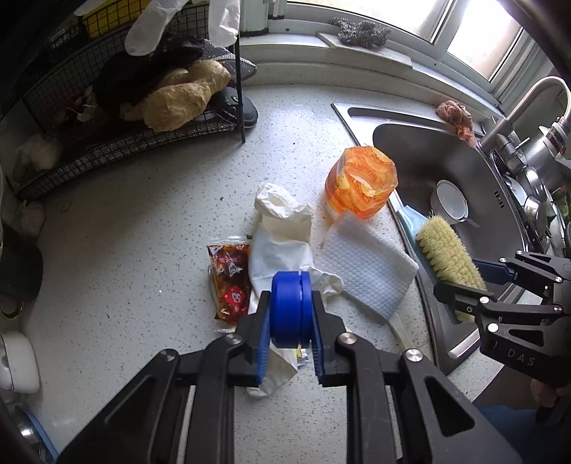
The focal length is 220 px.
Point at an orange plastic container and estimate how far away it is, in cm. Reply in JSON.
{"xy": [360, 186], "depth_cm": 16.8}
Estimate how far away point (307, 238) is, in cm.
17.8
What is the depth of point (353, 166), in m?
0.17
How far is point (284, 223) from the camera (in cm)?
16.1
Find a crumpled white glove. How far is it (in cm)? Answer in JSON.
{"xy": [282, 236], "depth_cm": 16.7}
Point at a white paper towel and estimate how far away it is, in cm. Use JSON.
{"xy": [368, 271], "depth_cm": 18.2}
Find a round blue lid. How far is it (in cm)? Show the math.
Location: (287, 307)
Endpoints: (270, 310), (312, 310)
Size in pixels = 312 − 270 = 42 px
Real size ≈ 2.0 cm
Distance = focal length × real size / size in pixels = 220 × 2.0 / 42 = 10.5 cm
